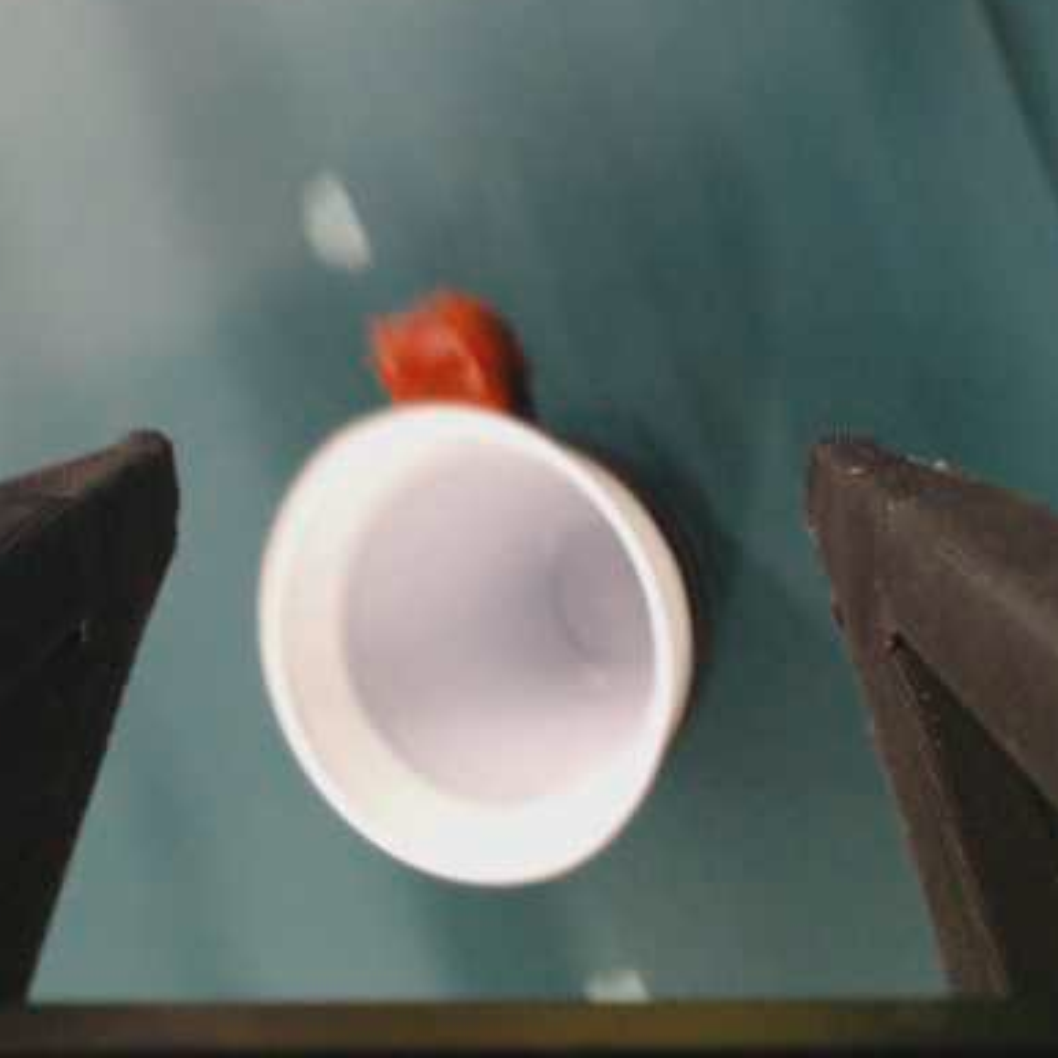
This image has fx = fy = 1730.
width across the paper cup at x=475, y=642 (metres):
0.083
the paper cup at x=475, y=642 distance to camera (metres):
0.356
